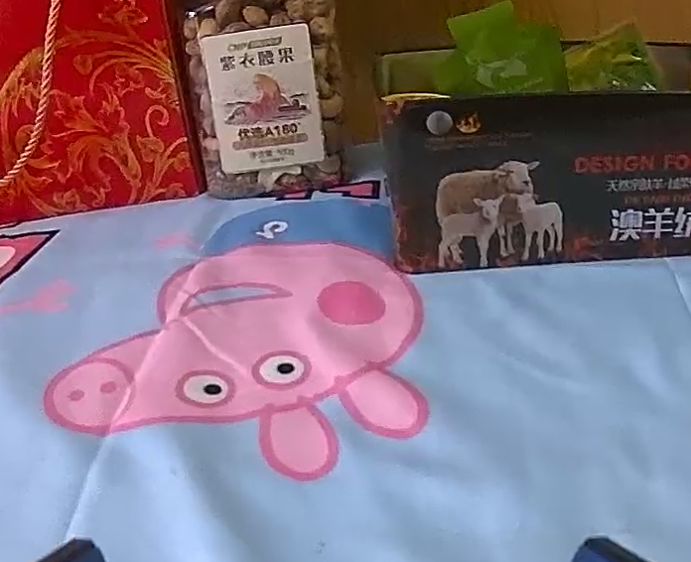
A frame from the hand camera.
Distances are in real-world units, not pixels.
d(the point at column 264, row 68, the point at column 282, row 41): 1.9cm
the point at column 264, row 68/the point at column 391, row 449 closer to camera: the point at column 391, row 449
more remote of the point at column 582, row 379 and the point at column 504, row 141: the point at column 504, row 141
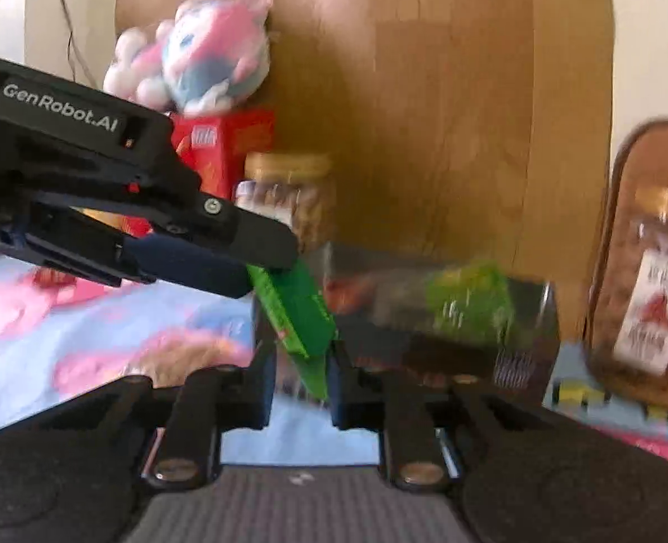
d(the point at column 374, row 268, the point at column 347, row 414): 27.8cm
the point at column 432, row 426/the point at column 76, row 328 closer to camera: the point at column 432, row 426
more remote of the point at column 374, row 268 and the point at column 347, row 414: the point at column 374, row 268
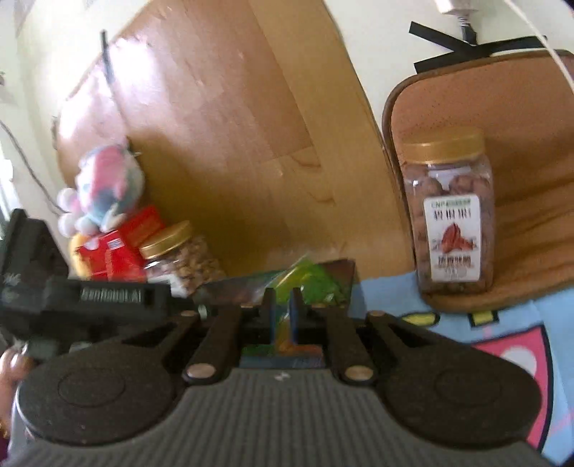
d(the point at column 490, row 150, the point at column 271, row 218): 34.2cm
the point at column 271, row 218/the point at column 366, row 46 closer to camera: the point at column 366, row 46
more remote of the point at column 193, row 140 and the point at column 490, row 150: the point at column 193, row 140
